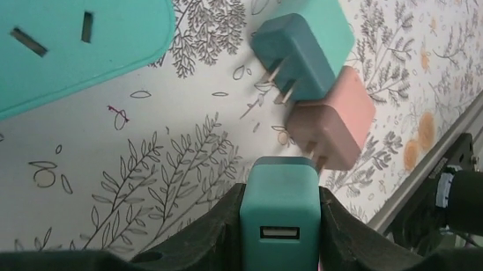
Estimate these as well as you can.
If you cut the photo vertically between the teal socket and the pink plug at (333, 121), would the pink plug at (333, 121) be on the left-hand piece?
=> no
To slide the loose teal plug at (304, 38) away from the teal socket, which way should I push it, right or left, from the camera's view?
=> right
